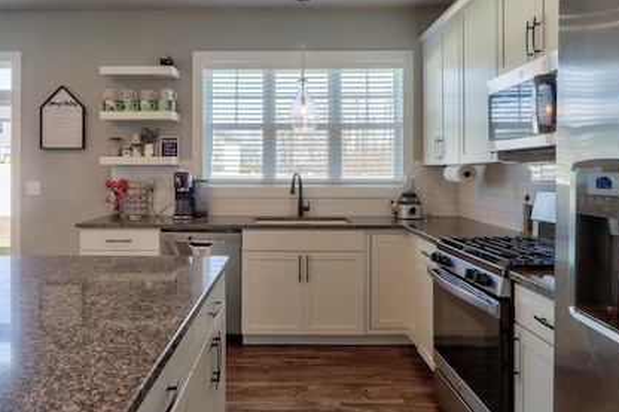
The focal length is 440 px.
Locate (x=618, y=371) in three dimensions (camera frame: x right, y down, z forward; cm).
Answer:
(68, 36, 104)

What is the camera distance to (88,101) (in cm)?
360

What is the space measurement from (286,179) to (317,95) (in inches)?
30.2

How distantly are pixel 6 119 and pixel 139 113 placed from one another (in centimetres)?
131

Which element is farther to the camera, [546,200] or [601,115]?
[546,200]

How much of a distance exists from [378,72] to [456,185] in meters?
1.16

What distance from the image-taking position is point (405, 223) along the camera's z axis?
10.7 ft

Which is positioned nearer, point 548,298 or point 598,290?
point 598,290

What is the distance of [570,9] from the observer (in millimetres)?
1145

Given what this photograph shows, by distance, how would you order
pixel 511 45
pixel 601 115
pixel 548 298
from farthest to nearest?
pixel 511 45
pixel 548 298
pixel 601 115

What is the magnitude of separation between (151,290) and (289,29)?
2.86 metres

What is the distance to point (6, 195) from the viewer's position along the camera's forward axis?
3695mm

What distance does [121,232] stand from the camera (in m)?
3.10

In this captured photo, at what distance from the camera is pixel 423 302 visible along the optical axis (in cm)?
292

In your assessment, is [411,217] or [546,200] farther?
[411,217]

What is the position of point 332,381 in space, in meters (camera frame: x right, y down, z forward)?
(0.13, 1.05, 2.77)

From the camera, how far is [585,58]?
1.08m

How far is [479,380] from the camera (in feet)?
6.44

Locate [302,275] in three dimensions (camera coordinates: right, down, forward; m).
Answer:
(-0.06, 0.49, 3.20)

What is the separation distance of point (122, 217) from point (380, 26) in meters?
2.66

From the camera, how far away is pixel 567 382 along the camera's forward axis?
1255 mm

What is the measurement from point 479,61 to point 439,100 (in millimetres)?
669

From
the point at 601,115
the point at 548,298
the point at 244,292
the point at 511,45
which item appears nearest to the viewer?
the point at 601,115
